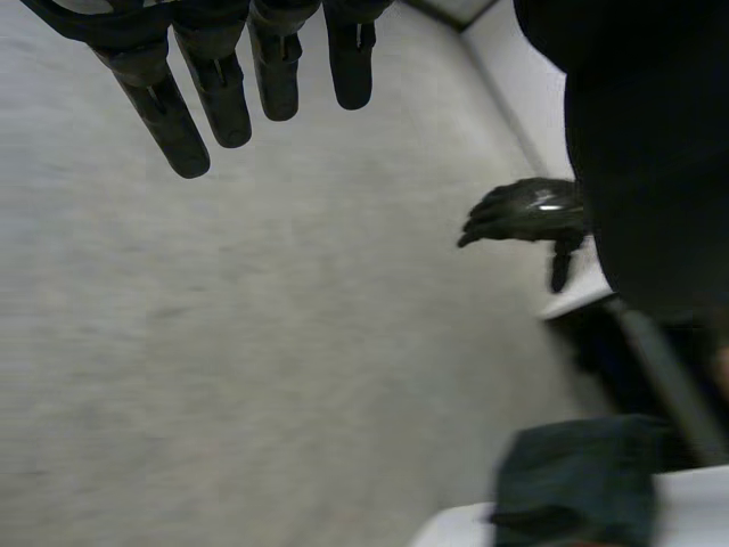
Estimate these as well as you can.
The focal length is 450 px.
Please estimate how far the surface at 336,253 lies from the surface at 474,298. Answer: 548 mm
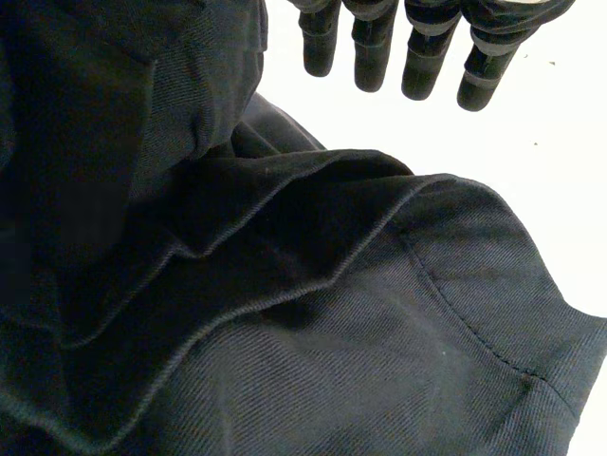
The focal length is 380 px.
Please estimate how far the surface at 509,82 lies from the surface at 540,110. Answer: 65 mm
